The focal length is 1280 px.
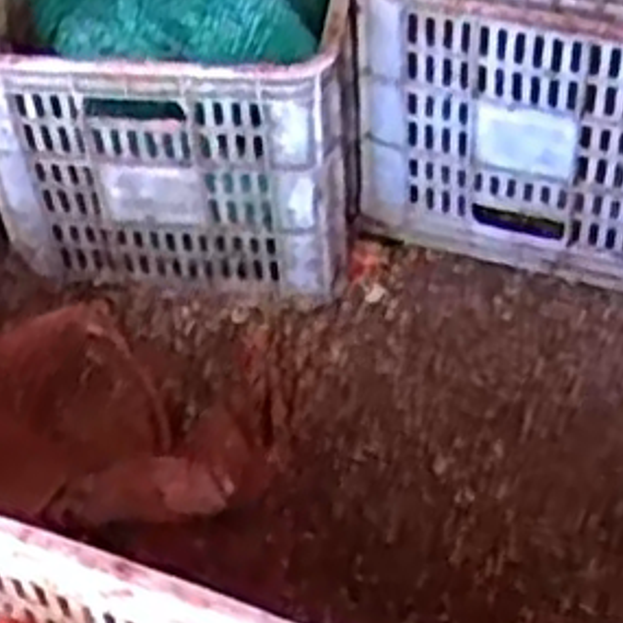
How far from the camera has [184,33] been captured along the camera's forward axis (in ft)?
3.34

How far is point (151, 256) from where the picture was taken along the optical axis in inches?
48.82

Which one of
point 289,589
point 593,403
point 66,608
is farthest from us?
point 593,403

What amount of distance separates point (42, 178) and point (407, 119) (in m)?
0.35

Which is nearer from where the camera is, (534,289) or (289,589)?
(289,589)

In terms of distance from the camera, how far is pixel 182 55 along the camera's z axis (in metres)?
1.04

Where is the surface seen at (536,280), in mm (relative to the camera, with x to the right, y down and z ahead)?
(219, -30, 1260)

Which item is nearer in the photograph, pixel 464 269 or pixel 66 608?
pixel 66 608

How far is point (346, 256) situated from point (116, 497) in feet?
1.11

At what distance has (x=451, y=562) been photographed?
3.534 ft

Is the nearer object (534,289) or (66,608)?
(66,608)

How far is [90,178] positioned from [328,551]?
398 mm

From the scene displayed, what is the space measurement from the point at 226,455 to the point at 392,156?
13.69 inches

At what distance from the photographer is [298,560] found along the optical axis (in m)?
1.09

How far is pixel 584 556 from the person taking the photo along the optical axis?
108.3 cm

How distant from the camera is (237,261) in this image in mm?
1227

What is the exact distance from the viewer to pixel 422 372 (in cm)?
119.8

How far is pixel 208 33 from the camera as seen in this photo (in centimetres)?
101.2

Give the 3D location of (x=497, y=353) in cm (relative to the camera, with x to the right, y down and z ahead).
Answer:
(17.4, 3.9, 121.6)

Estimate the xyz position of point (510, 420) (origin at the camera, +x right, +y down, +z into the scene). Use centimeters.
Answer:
(17.9, 9.8, 117.3)

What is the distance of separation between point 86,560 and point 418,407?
19.70 inches

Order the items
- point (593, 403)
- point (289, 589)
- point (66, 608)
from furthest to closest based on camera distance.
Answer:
point (593, 403)
point (289, 589)
point (66, 608)

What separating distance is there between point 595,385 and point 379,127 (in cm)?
31.5
